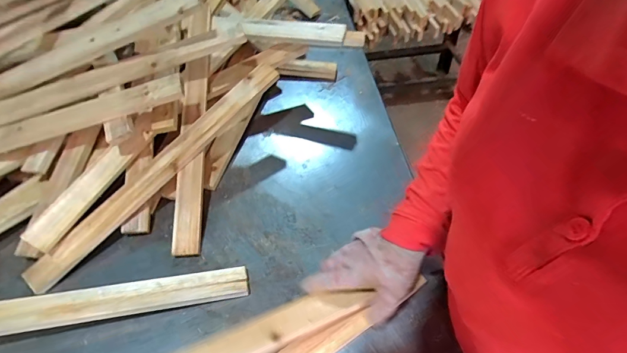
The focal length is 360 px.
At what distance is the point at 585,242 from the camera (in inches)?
6.98

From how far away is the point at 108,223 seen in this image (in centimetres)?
54.6

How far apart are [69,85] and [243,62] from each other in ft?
0.955

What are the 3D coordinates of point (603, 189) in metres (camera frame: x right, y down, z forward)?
(0.139, 0.006, 0.172)

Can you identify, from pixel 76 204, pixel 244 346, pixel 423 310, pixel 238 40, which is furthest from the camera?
pixel 238 40

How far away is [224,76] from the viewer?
0.670 m

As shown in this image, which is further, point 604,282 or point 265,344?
point 265,344

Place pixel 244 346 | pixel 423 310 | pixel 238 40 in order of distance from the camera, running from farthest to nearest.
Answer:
pixel 238 40 > pixel 423 310 > pixel 244 346

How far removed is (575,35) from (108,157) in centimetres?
59.7

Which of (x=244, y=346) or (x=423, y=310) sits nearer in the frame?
(x=244, y=346)

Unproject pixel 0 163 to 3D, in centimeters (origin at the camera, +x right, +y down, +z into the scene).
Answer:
(-51.3, -2.2, 58.7)

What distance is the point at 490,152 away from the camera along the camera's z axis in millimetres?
224

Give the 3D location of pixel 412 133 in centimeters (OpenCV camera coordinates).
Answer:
(49.6, -21.6, 179.6)

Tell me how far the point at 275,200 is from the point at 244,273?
5.50 inches

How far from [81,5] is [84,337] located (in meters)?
0.591

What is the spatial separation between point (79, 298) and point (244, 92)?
38.2cm

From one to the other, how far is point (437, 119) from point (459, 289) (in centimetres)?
161.0

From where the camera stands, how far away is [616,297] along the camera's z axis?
0.163 m

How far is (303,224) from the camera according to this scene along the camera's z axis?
577mm

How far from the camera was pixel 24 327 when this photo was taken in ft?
1.470

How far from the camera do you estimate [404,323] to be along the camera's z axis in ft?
1.578

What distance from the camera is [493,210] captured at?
21.8 cm
